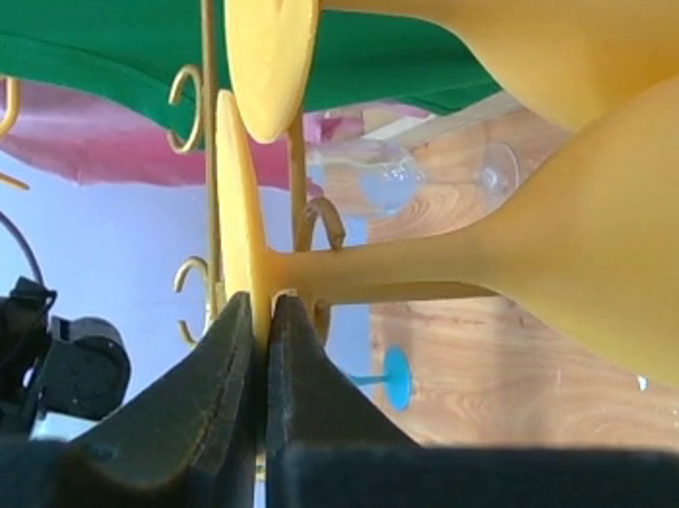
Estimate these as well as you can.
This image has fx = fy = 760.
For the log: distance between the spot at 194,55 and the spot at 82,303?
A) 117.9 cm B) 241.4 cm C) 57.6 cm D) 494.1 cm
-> C)
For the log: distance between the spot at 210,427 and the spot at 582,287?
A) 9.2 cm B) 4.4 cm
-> A)
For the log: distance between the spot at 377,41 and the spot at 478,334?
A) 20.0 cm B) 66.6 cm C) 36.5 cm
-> C)
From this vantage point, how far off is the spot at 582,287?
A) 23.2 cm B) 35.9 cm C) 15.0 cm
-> C)
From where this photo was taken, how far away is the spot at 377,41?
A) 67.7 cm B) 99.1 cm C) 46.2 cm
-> C)
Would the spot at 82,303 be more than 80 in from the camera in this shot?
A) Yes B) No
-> B)
